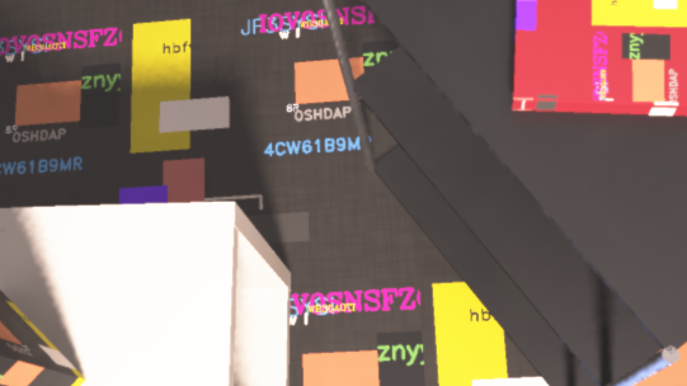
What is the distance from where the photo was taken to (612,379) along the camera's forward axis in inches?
28.42

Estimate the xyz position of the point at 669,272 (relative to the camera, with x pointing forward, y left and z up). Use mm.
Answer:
(518, -167, -41)

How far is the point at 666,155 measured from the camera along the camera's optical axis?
535mm

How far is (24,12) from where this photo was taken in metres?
1.120

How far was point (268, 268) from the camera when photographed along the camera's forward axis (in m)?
0.893

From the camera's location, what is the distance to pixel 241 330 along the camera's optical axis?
0.976m

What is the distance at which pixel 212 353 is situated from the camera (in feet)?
2.351

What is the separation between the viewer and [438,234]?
3.257 ft

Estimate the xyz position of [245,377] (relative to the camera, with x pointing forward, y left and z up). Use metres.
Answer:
(0.963, 0.094, -0.177)

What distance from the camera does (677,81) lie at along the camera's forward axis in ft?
1.733

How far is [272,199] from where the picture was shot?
102.8 cm
